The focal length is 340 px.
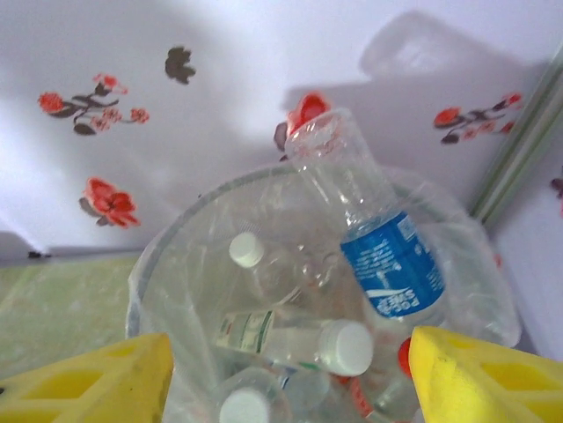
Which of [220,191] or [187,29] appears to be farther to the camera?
[187,29]

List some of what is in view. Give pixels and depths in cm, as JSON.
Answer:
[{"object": "bin", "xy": [154, 273], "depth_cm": 27.3}]

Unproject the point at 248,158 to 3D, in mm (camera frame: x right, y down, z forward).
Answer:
(-49, -74, 474)

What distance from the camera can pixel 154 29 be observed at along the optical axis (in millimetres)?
338

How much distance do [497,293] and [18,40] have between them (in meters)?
0.496

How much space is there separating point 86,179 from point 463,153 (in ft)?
1.774

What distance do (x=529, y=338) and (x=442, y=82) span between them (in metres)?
0.397

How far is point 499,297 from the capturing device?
258mm

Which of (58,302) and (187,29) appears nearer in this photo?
(187,29)

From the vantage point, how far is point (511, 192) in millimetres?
497

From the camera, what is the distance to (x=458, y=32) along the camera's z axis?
350 millimetres

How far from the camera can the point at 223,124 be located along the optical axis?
0.429 m

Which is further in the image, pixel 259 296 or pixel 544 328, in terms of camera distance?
pixel 544 328

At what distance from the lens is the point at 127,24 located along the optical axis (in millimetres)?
333

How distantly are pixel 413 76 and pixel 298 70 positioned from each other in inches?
5.15

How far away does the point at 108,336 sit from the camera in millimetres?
525

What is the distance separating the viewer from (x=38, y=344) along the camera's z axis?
52.4 cm

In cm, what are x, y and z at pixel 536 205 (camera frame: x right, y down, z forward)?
(34.5, -0.9, 46.3)
